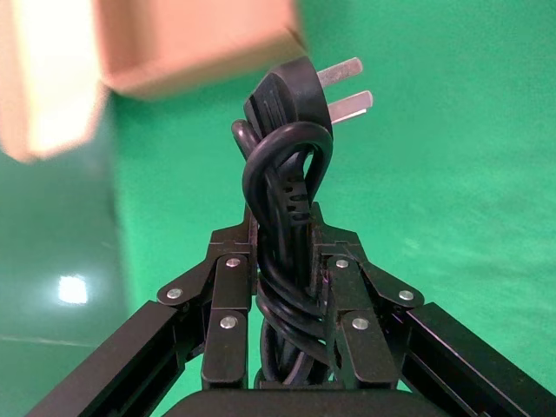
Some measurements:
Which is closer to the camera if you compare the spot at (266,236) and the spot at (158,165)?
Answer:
The spot at (266,236)
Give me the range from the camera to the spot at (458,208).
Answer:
315mm
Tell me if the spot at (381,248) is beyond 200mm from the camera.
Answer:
Yep
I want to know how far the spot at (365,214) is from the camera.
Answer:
334mm
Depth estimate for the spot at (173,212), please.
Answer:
359mm
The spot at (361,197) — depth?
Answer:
334mm
